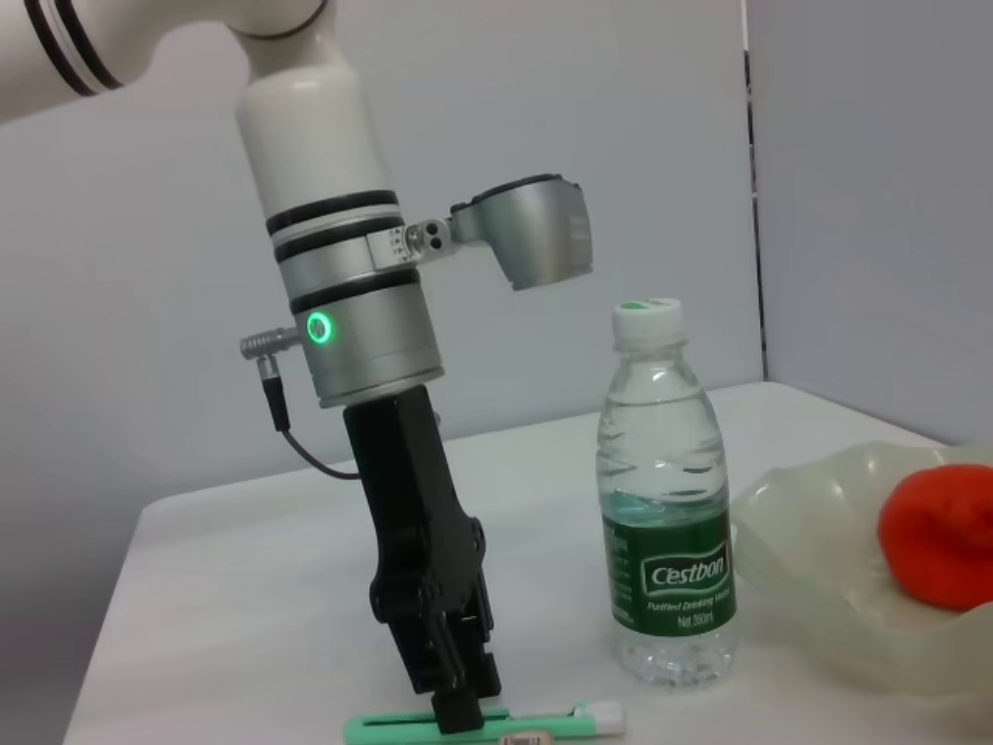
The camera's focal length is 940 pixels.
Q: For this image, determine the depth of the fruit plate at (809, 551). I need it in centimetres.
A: About 51.9 centimetres.
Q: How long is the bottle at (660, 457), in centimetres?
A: Probably 18.1 centimetres.
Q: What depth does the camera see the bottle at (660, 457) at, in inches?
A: 16.5 inches from the camera.
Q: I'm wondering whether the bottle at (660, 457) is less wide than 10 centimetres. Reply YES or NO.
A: YES
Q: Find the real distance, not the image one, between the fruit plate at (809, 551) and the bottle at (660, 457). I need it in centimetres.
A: I get 15.2 centimetres.
